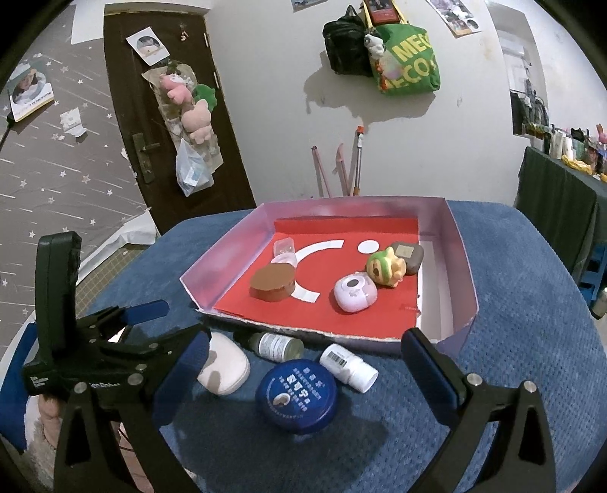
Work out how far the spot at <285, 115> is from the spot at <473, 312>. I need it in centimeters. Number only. 143.0
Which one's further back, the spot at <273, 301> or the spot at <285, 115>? spot at <285, 115>
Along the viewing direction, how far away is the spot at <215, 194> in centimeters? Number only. 130.0
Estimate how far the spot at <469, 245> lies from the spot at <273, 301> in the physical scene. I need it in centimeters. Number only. 30.6
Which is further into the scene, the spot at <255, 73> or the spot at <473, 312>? spot at <255, 73>
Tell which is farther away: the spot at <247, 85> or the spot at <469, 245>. spot at <247, 85>
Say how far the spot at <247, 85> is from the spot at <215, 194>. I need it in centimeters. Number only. 75.2
